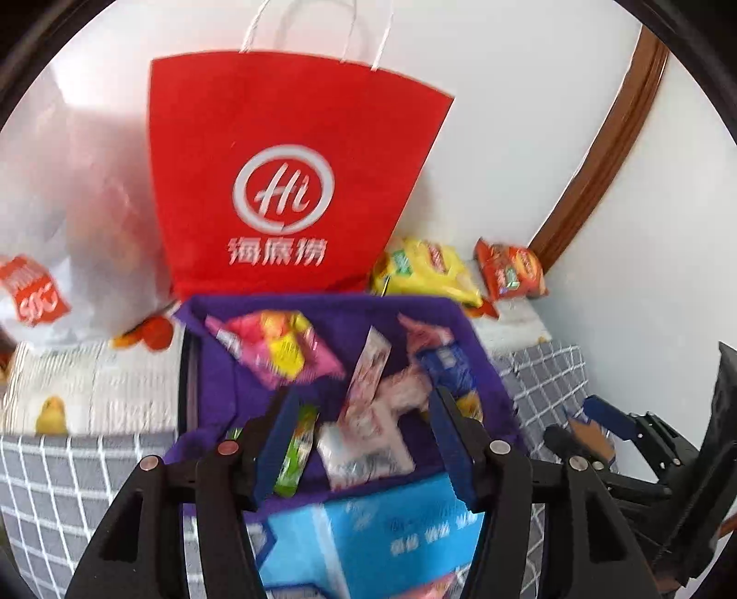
Of the purple cloth tray at (216, 368) and pixel (157, 207), is the latter farther from the camera? (Y/N) N
Measure the purple cloth tray at (216, 368) to pixel (302, 517), straight line. Report lengths in centimetres. 16.0cm
Depth comparison between pixel (204, 352) and pixel (559, 353): which is farther? pixel (559, 353)
Can you measure pixel (157, 207) to pixel (204, 352)? Report lengths in centimetres. 14.7cm
Given pixel (237, 258) and pixel (488, 140), return the one farther from the camera. pixel (488, 140)
nearer the camera? pixel (302, 517) or pixel (167, 300) pixel (302, 517)
What is the distance between pixel (167, 300) and pixel (488, 140), measured point to point? Report lengths in centimetres. 48.2cm
Find the real distance, not the image one, between pixel (237, 258) and pixel (559, 353). Report lengths in centimetres. 53.3cm
